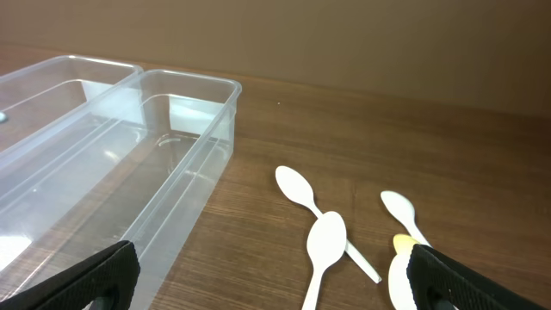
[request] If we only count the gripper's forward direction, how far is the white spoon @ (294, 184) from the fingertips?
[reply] 23 centimeters.
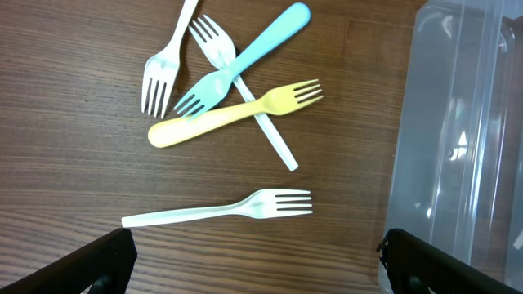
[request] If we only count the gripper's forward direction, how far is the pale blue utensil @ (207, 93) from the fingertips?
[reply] 16 centimeters.
